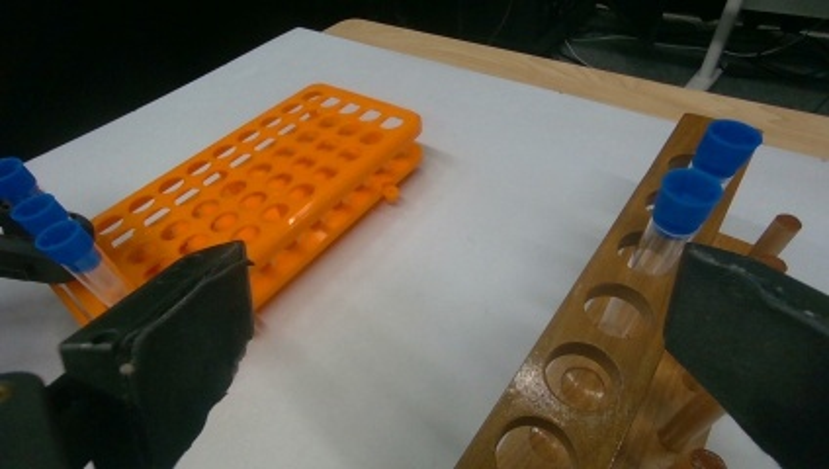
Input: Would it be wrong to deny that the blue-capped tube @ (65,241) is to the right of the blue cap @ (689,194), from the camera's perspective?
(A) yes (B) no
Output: (B) no
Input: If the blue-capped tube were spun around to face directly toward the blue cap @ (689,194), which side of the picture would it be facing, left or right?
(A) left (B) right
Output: (B) right
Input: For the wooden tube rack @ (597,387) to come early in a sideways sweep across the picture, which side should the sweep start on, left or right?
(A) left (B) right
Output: (B) right
